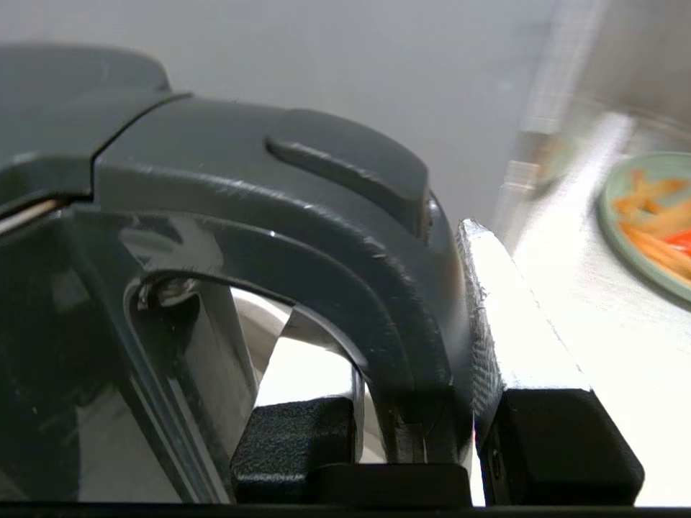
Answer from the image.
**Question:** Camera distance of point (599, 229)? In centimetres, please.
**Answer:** Point (599, 229) sits about 41.3 centimetres away.

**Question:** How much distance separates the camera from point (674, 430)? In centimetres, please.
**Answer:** 29.2 centimetres.

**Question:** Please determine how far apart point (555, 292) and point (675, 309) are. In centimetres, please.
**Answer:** Around 9.4 centimetres, point to point.

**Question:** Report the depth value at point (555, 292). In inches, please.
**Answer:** Roughly 14.5 inches from the viewpoint.

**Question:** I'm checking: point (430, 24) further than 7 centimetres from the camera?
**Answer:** yes

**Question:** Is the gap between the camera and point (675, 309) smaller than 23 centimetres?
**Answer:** no

